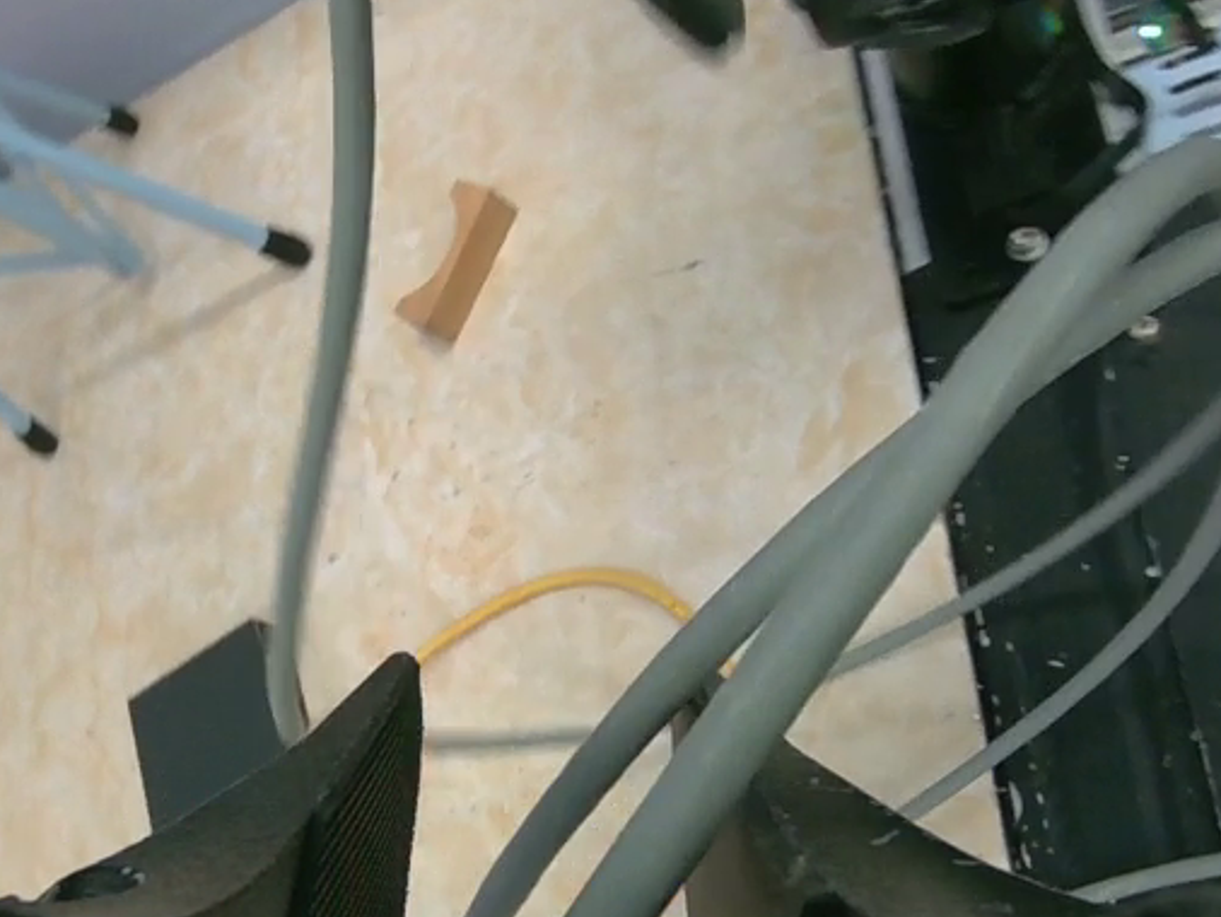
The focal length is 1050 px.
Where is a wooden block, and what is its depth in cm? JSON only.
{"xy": [437, 305], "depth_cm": 52.1}
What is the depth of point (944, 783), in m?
0.38
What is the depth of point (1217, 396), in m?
0.35
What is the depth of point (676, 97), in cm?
49.8
